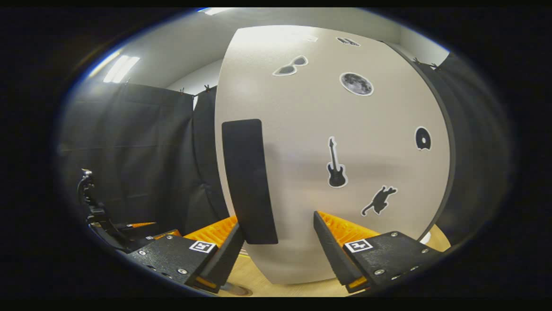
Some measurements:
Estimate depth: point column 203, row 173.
Approximately 34.7 inches.
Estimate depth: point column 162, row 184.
Approximately 36.2 inches.
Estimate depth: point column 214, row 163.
Approximately 33.7 inches.
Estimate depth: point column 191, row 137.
Approximately 36.7 inches.
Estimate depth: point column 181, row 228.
Approximately 35.9 inches.
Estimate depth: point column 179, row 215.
Approximately 36.4 inches.
